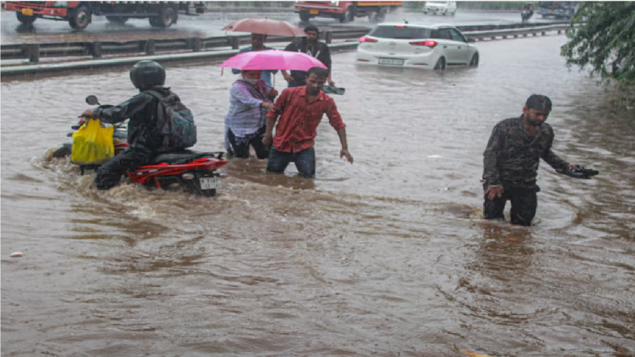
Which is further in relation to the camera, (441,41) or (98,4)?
(98,4)

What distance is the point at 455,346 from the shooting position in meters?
4.92

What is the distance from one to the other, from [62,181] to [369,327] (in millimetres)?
4980

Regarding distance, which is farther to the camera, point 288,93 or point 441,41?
point 441,41

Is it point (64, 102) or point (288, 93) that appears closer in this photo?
point (288, 93)

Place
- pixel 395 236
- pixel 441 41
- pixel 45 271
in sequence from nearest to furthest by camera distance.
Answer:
pixel 45 271 < pixel 395 236 < pixel 441 41

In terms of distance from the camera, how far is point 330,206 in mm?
8508

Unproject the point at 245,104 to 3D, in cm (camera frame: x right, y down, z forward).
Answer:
(-86, -88, 989)

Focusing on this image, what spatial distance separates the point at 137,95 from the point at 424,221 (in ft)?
10.0

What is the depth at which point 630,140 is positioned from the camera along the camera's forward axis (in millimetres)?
13344

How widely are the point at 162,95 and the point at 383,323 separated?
156 inches

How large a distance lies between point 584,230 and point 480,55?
75.4ft

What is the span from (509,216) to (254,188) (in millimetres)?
2705

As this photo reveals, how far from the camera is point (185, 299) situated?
5.53 meters

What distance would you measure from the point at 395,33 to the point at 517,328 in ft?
60.8

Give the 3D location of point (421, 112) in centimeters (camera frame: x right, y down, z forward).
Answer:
(195, -124, 1564)

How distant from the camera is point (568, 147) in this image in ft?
41.5

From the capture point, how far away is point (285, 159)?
9.42m

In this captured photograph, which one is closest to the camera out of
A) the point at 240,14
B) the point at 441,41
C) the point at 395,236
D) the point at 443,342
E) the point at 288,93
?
the point at 443,342

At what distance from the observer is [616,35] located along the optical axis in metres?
17.0

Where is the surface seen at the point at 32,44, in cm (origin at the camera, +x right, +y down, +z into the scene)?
(-632, -298, 1850)

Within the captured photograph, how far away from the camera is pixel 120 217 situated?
25.1 feet

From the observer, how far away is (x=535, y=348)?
495cm
